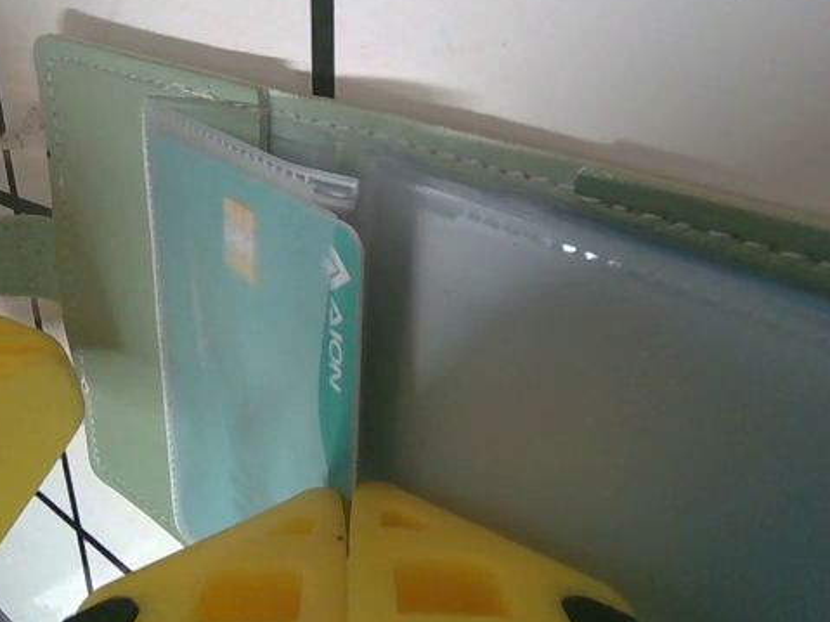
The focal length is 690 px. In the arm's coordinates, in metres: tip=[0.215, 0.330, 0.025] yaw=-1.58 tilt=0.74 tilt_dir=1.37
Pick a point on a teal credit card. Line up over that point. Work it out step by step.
Teal credit card: pixel (257, 265)
Where the gripper would land: (391, 491)
Gap right in the picture ≈ -0.018 m
Gap up in the picture ≈ 0.033 m
Picture right, in the arm's axes = (cos(yaw), sin(yaw)) = (cos(-1.58), sin(-1.58)) = (-0.009, -1.000)
Picture up, in the arm's axes = (-sin(yaw), cos(yaw)) = (1.000, -0.009)
Move = gap right * picture right + gap up * picture up = -0.018 * (-0.009, -1.000) + 0.033 * (1.000, -0.009) = (0.033, 0.018) m
Goal = tip + move = (0.215, 0.330) + (0.033, 0.018) = (0.248, 0.348) m
Length of the move = sqrt(0.033^2 + 0.018^2) = 0.038 m
Lined up to begin with (within 0.02 m)? 0.038 >= 0.02, so no
